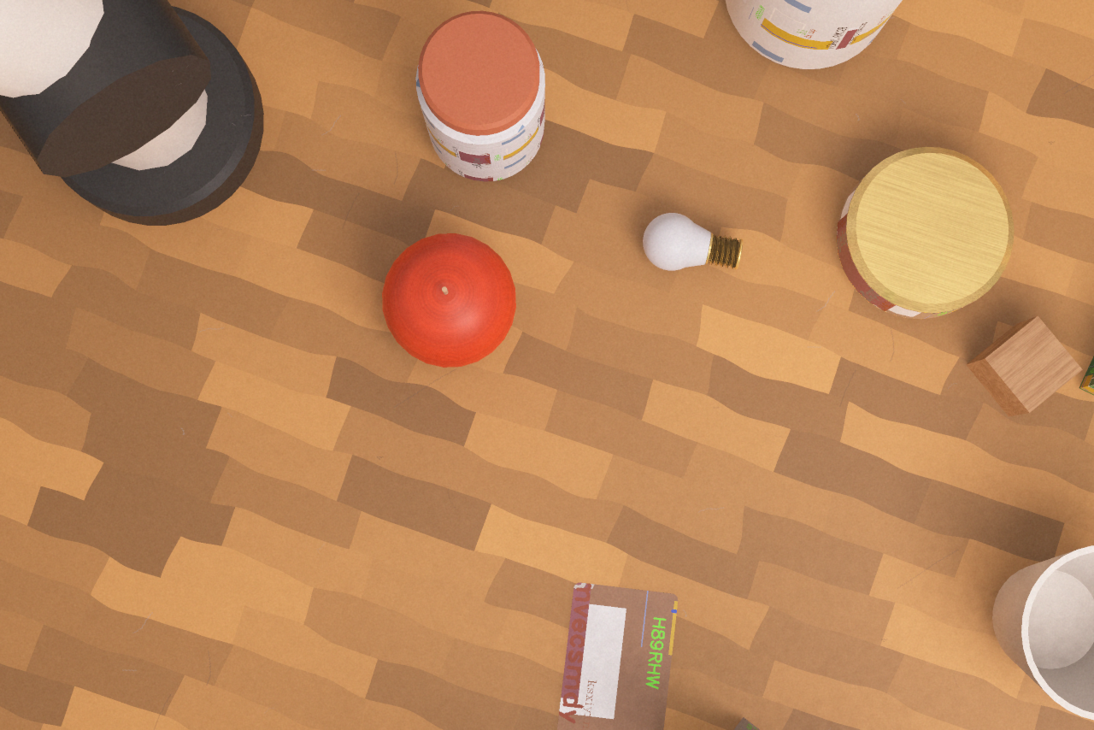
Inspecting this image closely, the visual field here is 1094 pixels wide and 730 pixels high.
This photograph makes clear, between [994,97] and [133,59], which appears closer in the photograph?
[133,59]

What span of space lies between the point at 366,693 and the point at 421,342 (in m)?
0.18

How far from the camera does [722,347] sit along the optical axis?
80.8 centimetres

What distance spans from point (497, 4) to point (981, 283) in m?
0.29

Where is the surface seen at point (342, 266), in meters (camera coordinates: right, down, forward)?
(-0.107, -0.052, 0.811)

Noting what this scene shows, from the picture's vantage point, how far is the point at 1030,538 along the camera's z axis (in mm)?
800

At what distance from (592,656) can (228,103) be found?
13.25 inches

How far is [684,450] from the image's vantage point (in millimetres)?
803

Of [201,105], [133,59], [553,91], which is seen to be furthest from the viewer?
[553,91]

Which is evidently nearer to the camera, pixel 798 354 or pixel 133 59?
pixel 133 59

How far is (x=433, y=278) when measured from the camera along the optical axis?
0.75 metres

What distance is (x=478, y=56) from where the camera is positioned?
0.71 metres

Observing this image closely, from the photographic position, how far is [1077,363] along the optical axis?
77.4 centimetres

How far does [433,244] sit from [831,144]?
222mm

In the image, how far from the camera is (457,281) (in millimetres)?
749

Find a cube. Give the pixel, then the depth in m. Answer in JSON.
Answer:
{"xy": [1024, 367], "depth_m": 0.773}

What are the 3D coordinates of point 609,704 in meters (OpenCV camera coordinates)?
(0.032, 0.174, 0.791)

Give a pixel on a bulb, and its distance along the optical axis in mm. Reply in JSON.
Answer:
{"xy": [687, 244], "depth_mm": 785}

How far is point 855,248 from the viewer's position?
0.78m
